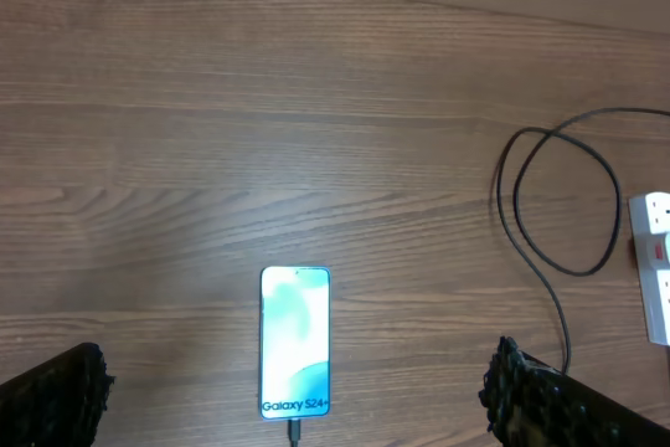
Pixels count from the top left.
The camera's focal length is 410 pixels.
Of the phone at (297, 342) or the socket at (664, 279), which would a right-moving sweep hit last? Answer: the socket
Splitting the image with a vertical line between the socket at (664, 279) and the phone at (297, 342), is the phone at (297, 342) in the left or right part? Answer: left
